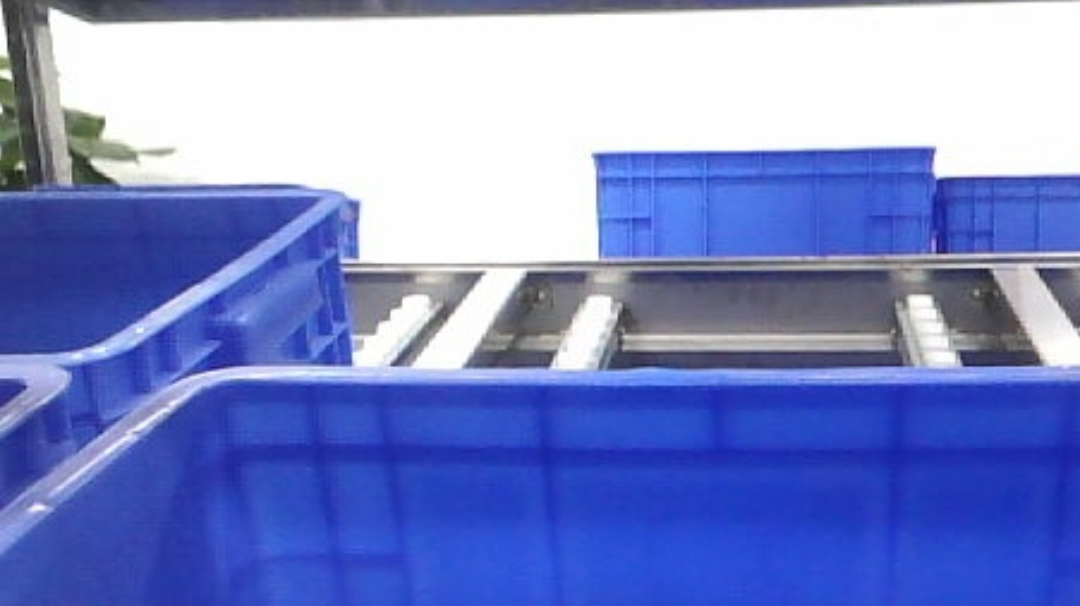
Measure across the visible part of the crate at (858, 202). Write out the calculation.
True size ≈ 37.5 cm
Edge pixels: (600, 206), (931, 201)
Size in pixels = sqrt((931 - 600)^2 + (206 - 201)^2) = 331 px
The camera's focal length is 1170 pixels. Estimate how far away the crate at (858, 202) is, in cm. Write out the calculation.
Depth = focal length * true size / size in pixels = 1170 * 37.5 / 331 = 132.6 cm
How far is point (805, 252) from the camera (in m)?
1.34
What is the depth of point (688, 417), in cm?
44.5
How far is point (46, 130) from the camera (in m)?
2.05
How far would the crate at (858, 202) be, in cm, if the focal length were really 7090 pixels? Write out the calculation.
Depth = focal length * true size / size in pixels = 7090 * 37.5 / 331 = 803.2 cm
